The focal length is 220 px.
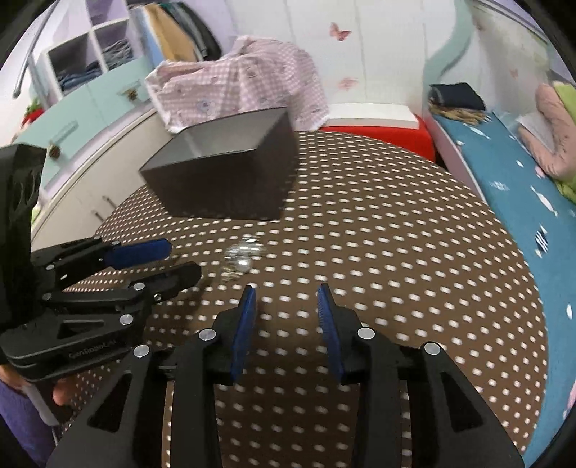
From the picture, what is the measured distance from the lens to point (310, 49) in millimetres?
972

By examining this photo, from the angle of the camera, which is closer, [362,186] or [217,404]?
[217,404]

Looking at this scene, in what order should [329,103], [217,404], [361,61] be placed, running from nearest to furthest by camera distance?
[217,404] < [361,61] < [329,103]

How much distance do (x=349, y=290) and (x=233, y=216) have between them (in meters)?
0.12

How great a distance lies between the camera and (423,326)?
106 millimetres

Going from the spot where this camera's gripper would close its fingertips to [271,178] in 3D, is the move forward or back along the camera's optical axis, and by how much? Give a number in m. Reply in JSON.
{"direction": "forward", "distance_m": 0.036}

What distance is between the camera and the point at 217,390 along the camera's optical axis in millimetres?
109

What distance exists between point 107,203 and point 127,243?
600 mm

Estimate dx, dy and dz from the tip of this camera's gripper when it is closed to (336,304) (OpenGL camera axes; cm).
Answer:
(3.2, -0.3, -0.2)

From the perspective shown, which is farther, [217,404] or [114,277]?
[114,277]

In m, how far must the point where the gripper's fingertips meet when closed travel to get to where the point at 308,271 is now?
0.03

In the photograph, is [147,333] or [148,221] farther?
[148,221]

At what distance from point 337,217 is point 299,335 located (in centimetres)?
9.7

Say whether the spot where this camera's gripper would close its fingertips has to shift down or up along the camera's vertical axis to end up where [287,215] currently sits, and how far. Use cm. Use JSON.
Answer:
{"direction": "up", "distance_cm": 5.8}

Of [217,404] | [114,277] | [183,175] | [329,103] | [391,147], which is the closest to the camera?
[217,404]

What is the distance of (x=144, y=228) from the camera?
0.24 m

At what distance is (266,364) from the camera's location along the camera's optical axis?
116mm

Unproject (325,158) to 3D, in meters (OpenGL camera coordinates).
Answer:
(0.047, 0.091, -0.234)

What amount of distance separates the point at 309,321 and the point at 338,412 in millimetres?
58

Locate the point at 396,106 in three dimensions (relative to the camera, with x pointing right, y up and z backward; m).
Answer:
(0.700, 0.829, -1.068)

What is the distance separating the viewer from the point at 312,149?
0.835 feet

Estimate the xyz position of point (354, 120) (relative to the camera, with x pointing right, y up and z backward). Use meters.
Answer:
(0.375, 0.644, -1.026)

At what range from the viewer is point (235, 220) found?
0.662ft

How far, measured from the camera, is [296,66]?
849 mm

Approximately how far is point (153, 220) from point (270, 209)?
16.2 cm

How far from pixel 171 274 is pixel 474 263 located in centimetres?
21.0

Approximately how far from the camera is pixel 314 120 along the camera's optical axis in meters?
1.04
